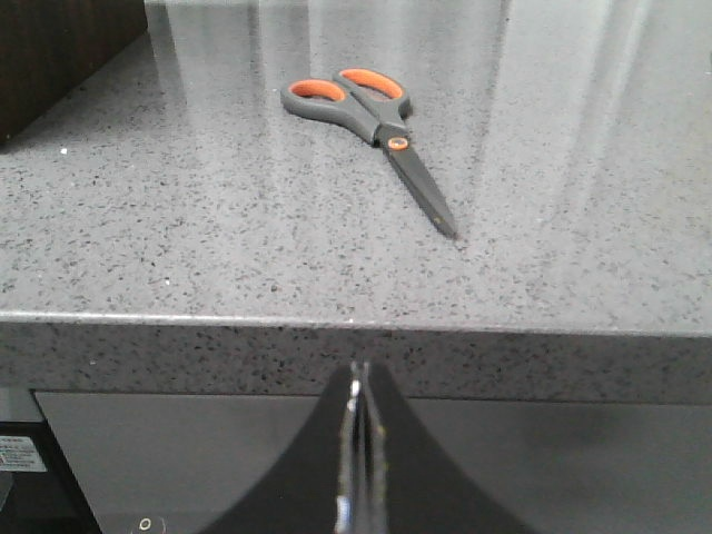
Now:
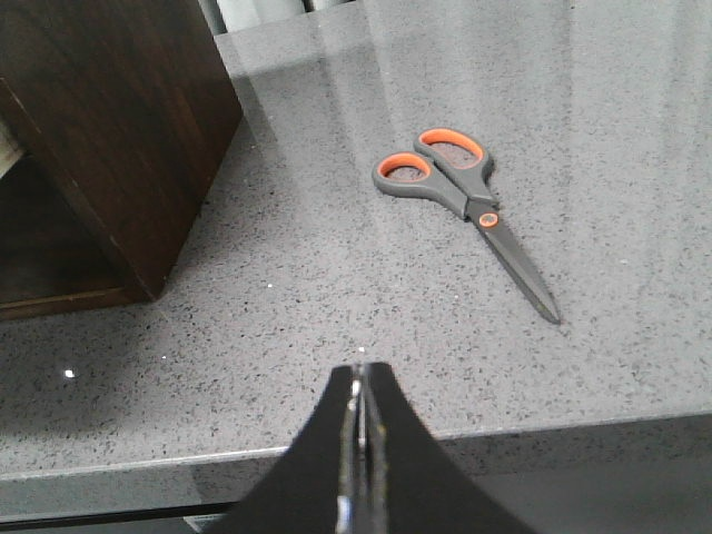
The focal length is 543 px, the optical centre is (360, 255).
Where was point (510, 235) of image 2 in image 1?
[418, 162]
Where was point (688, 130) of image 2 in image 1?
[602, 115]
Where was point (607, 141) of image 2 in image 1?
[526, 111]
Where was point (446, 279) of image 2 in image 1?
[341, 189]
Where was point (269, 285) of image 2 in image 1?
[132, 166]
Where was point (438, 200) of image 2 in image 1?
[348, 126]
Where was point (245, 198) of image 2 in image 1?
[129, 92]
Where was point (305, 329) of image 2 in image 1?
[162, 209]
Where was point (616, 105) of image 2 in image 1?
[538, 88]
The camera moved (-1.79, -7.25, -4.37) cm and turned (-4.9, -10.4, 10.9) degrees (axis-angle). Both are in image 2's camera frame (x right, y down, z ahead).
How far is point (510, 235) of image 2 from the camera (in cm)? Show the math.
Same point in image 1: (418, 162)
Lens distortion: small
Without the rotation = (418, 162) rotated by (4.9, 10.4, -10.9) degrees = (498, 90)
Parallax in y = 90 - 235 = -145 px
Pixels from centre = 90 - 255 = -165 px
Depth = (focal length * move down - pixels from centre * move ahead) / parallax = (543 * (-7.25) - (-165) * (-4.37)) / (-145) = (-3936.75 - 721.05) / (-145) = -4657.8 / (-145) = 32.1 cm
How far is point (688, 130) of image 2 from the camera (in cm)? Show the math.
Same point in image 1: (602, 115)
Lens distortion: small
Without the rotation = (602, 115) rotated by (4.9, 10.4, -10.9) degrees = (700, -13)
Parallax in y = -13 - 130 = -143 px
Pixels from centre = -13 - 255 = -268 px
Depth = (focal length * move down - pixels from centre * move ahead) / parallax = (543 * (-7.25) - (-268) * (-4.37)) / (-143) = (-3936.75 - 1171.16) / (-143) = -5107.91 / (-143) = 35.7 cm
